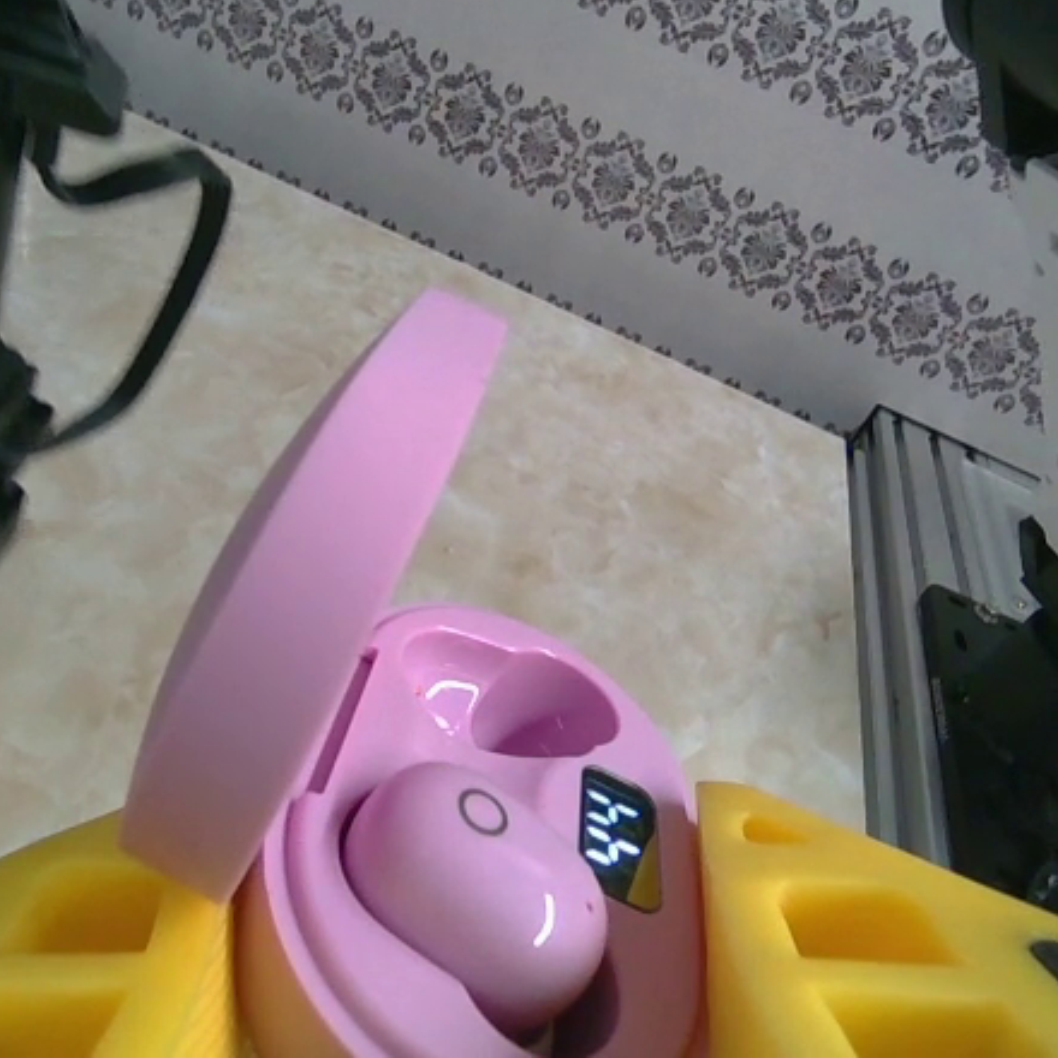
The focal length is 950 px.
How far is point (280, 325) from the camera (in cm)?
53.5
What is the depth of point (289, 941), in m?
0.07
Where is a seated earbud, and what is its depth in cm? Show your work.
Position in the image: (467, 878)
Edges: (373, 790), (585, 982)
Span in the image = √((585 − 373)² + (982 − 790)²) = 286 px
True span ≈ 2.1 cm
Distance = focal length × true span / span in the image = 950 × 2.1 / 286 = 7.0 cm
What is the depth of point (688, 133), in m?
0.65
